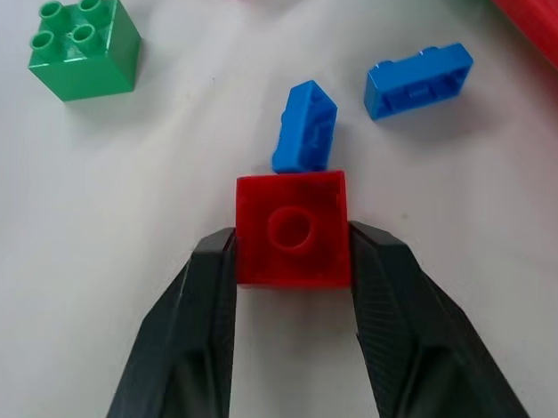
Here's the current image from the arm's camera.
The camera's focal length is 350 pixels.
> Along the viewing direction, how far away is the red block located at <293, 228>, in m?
Somewhere near 0.094 m.
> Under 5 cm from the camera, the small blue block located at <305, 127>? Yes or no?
no
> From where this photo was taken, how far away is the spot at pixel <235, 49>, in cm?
I'd estimate 15.1 cm.
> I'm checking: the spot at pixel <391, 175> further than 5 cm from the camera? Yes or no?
yes
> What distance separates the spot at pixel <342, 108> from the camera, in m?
The spot at pixel <342, 108> sits about 0.131 m away.
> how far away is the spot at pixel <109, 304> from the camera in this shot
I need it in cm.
Approximately 11.7 cm.
